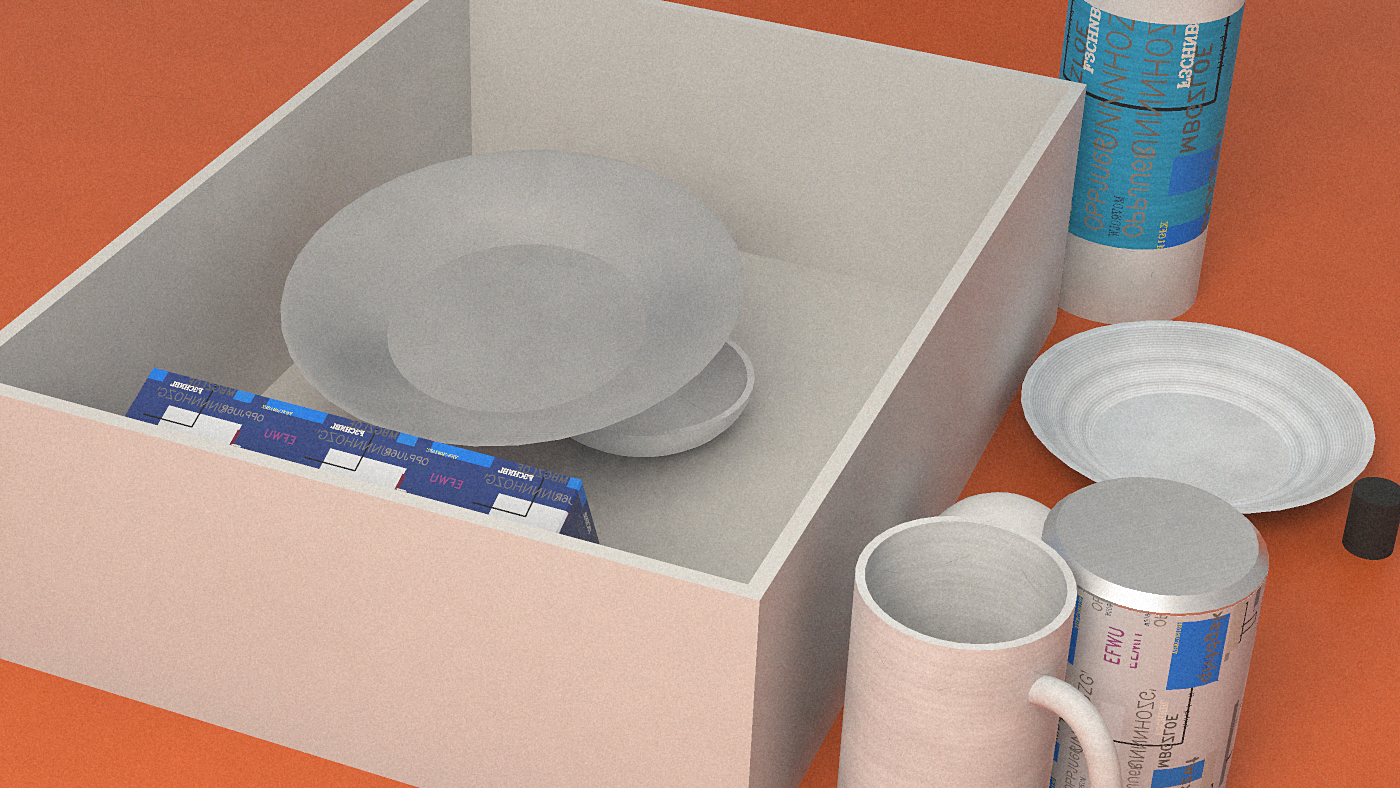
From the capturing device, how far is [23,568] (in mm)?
889

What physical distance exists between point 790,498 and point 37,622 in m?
0.301

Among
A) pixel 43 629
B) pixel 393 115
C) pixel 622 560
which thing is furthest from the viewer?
pixel 393 115

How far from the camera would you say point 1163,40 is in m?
1.069

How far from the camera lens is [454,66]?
117.4 cm

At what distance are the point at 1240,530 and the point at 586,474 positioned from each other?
30.2 cm

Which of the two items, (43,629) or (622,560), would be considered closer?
(622,560)

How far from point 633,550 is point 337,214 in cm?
18.7

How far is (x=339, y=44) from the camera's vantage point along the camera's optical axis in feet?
4.490

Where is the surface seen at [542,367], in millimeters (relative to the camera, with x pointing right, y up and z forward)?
(-62, 10, 979)

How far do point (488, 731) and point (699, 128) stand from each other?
403 mm

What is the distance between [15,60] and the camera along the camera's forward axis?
1.338 metres

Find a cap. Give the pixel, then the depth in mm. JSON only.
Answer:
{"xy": [1372, 518], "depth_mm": 989}

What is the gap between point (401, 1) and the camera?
4.655ft

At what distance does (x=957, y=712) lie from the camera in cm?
77.5

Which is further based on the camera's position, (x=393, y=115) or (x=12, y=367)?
(x=393, y=115)

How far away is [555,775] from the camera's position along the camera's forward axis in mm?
839

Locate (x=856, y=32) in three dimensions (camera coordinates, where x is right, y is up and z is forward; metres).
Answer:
(0.088, 0.203, 1.405)
